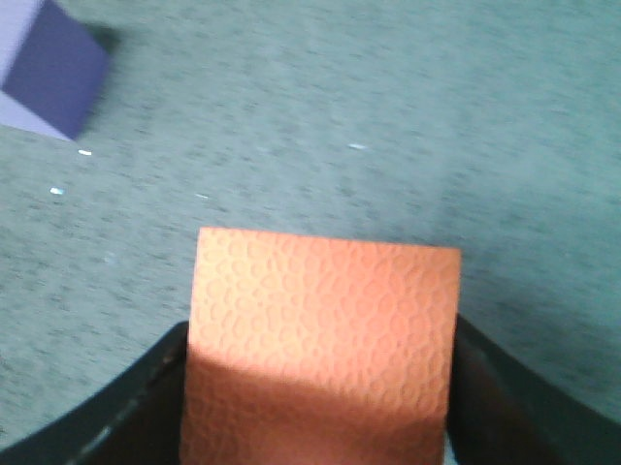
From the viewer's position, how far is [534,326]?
213 mm

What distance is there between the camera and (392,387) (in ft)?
0.298

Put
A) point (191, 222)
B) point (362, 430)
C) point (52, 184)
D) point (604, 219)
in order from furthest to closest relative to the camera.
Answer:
point (52, 184), point (191, 222), point (604, 219), point (362, 430)

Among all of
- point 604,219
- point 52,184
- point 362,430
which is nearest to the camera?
point 362,430

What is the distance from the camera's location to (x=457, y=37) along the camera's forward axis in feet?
0.863

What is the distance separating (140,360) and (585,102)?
0.794 ft

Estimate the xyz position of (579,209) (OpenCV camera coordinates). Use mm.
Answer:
(127, -5, 225)

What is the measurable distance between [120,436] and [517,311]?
0.626 ft

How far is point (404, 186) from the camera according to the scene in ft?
0.798

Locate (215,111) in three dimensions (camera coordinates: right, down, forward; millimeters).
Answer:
(-53, -63, 277)

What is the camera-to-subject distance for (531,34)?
256 millimetres

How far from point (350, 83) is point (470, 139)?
0.236 ft

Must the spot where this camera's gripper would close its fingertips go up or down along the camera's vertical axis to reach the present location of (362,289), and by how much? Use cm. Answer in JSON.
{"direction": "up", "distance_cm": 1.9}

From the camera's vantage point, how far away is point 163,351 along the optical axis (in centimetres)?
9.3

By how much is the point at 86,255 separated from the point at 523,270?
22.4 cm

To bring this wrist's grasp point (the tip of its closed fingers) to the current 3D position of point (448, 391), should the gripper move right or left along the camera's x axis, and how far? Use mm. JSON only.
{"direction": "right", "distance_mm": 20}

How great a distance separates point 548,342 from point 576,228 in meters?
0.055

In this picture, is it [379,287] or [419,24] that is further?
[419,24]

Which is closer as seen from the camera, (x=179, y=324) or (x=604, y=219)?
(x=179, y=324)

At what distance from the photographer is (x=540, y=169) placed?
234mm

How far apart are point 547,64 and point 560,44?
0.014 metres

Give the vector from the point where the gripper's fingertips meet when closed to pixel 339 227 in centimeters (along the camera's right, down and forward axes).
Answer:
(1.3, -2.9, 12.7)

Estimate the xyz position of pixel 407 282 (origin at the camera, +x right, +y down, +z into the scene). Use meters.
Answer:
(0.019, 0.012, 0.094)

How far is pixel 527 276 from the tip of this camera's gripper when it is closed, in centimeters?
14.2

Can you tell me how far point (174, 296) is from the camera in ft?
0.811

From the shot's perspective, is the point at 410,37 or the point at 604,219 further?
the point at 410,37

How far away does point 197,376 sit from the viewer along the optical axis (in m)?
0.086
